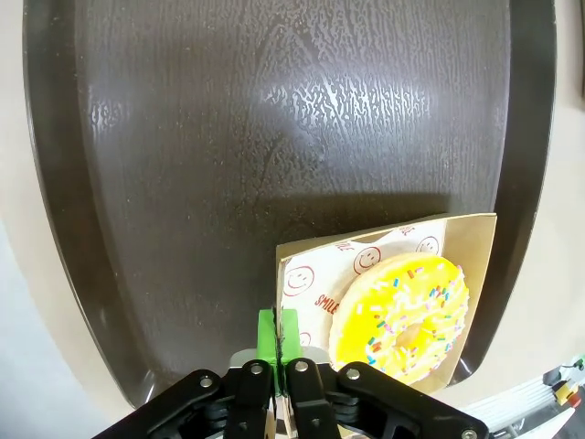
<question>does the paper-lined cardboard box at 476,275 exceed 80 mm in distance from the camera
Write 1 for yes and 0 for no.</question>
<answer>1</answer>
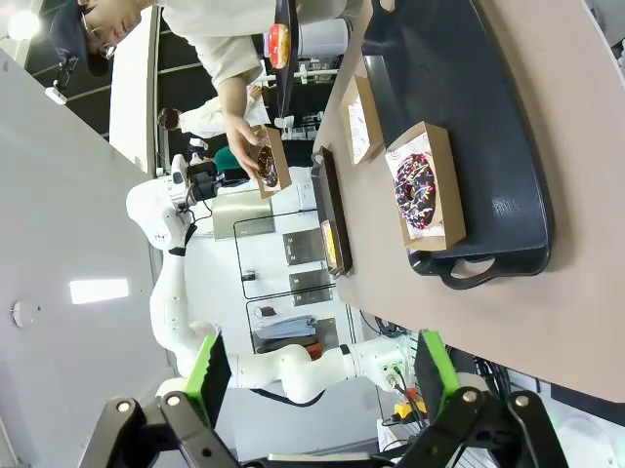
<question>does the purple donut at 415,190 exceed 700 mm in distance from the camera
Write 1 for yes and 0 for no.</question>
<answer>0</answer>
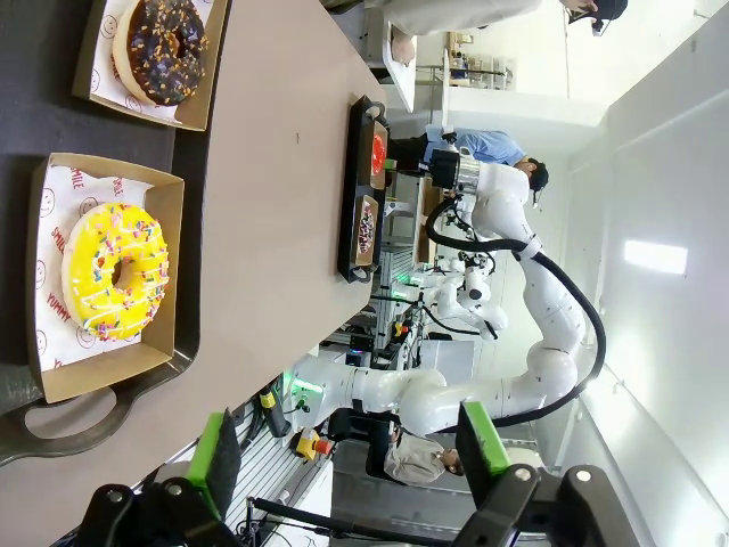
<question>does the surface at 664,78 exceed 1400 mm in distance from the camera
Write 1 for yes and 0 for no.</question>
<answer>1</answer>
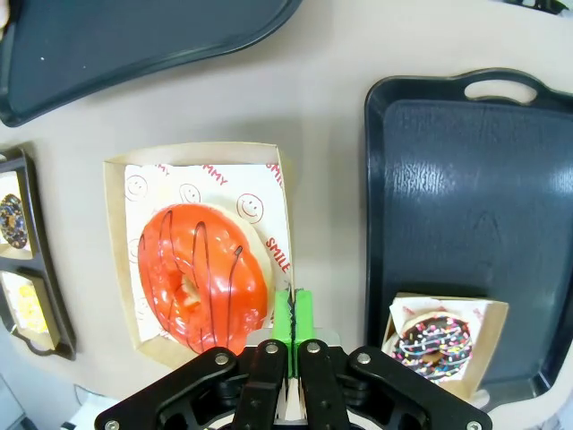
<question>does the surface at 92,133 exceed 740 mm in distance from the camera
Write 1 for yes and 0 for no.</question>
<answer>0</answer>
